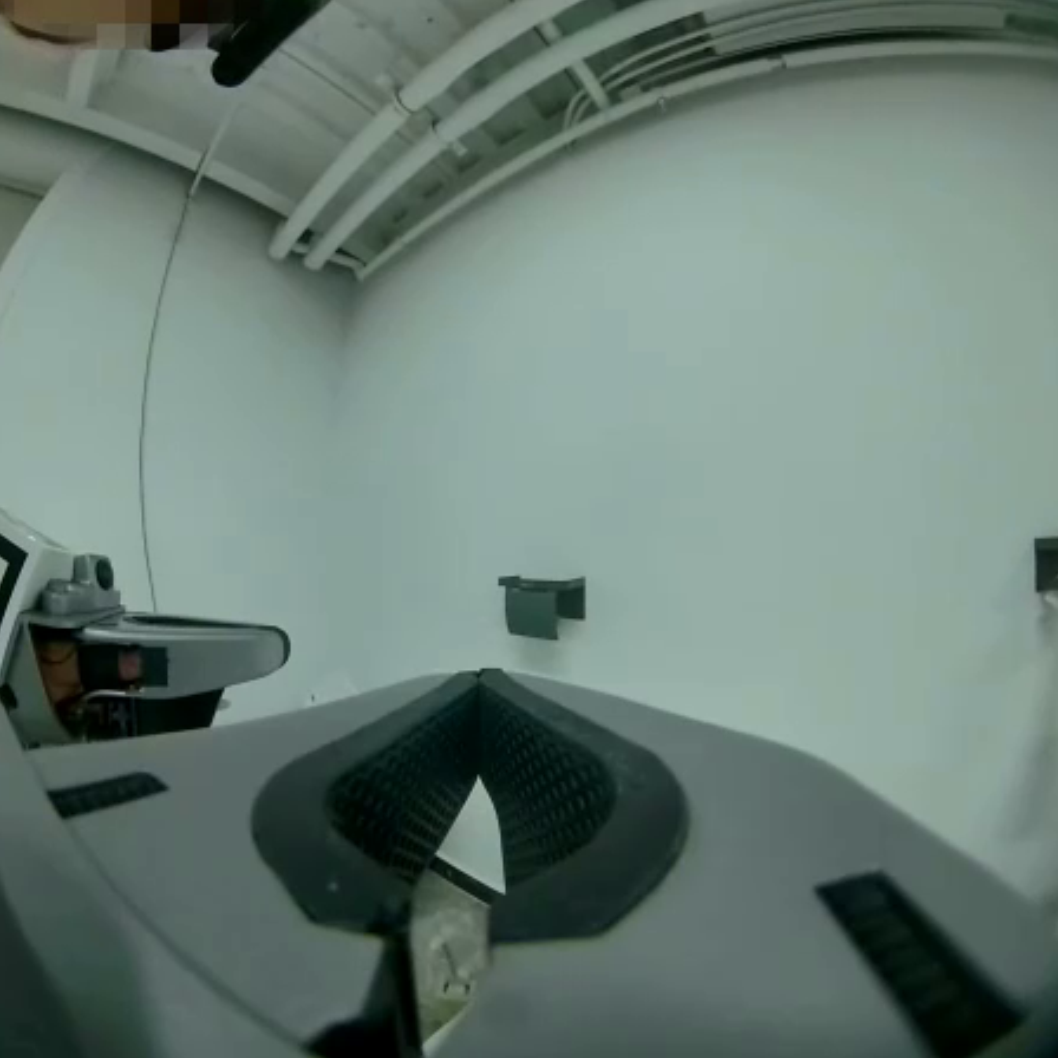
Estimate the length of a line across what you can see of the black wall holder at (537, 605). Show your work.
Physical span ≈ 18.0 cm
Opposite edges: (506, 608), (584, 608)
Span in the image = 584 - 506 = 78 px
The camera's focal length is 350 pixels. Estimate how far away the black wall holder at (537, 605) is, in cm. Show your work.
Depth = focal length · physical span / span in the image = 350 · 18.0 / 78 = 80.8 cm
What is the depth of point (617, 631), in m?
0.718
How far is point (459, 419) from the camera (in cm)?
110.7
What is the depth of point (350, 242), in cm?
151.0
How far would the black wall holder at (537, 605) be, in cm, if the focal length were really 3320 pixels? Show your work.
Depth = focal length · physical span / span in the image = 3320 · 18.0 / 78 = 766.2 cm
